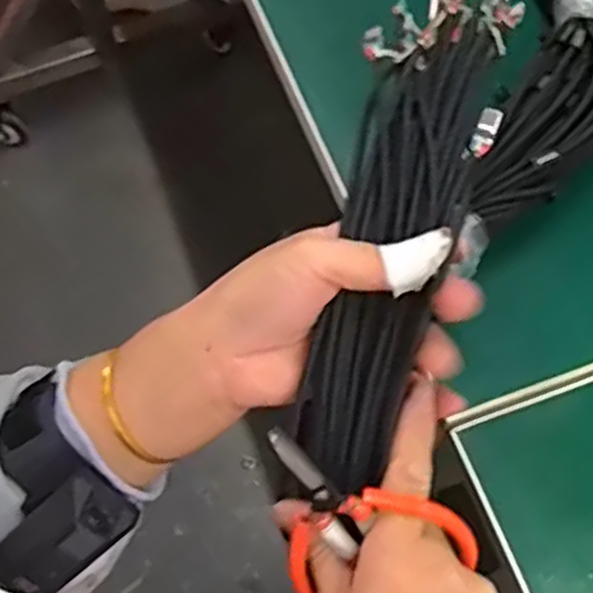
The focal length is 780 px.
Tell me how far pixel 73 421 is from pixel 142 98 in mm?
1326

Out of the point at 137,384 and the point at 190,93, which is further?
the point at 190,93

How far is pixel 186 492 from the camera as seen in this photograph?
1130mm

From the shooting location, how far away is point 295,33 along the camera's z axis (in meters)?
0.940

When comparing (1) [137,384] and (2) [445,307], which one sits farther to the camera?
(1) [137,384]

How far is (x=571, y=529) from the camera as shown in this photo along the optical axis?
39.1cm

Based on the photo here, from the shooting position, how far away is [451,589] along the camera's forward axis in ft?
0.925

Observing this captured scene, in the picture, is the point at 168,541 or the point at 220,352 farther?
the point at 168,541

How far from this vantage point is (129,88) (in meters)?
1.560

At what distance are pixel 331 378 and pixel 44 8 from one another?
1.282 meters

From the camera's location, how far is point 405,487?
302 mm

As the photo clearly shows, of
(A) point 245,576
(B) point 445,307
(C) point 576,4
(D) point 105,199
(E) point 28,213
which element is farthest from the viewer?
(D) point 105,199

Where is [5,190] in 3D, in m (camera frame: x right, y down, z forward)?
(-0.536, -0.194, 1.491)

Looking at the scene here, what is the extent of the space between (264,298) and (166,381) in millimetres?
56

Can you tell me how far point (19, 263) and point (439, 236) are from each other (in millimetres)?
1396

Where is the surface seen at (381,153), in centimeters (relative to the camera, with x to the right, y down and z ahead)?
(3.8, -6.2, 34.4)

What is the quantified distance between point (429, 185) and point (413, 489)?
0.130 m

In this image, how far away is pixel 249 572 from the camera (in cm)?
108.4

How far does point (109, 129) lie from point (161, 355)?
1363 mm

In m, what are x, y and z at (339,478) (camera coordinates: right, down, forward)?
(0.018, 0.076, 0.318)

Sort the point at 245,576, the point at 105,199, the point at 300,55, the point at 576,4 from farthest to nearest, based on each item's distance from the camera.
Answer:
1. the point at 105,199
2. the point at 245,576
3. the point at 300,55
4. the point at 576,4

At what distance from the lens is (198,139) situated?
5.351 ft

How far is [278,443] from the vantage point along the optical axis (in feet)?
0.916
